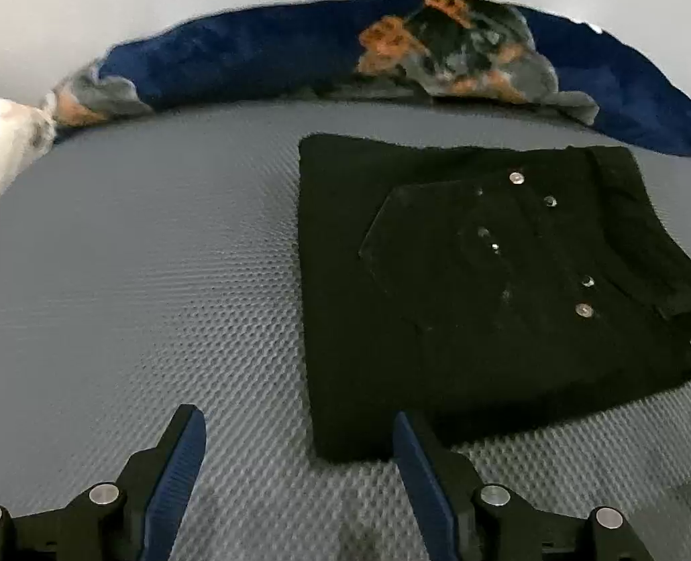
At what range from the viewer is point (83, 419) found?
0.823 ft

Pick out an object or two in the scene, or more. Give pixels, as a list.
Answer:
- dark blue flowered blanket [430,47]

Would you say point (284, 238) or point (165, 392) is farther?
point (284, 238)

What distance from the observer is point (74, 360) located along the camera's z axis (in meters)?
0.281

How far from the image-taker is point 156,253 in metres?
0.348

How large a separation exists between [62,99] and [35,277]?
311mm

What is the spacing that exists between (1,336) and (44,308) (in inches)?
2.24

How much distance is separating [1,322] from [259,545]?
32.8 centimetres

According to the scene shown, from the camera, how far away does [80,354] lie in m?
0.284

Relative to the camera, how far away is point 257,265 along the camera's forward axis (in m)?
0.338

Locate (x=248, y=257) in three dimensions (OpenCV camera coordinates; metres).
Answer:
(-0.082, -0.020, 0.344)

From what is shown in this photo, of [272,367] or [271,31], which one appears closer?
[272,367]

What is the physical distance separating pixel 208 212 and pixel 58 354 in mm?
193

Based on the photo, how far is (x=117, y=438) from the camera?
245 mm

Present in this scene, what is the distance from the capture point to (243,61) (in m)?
0.457

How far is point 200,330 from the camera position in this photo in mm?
301

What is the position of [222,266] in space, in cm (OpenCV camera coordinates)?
(-10.3, -1.2, 33.9)
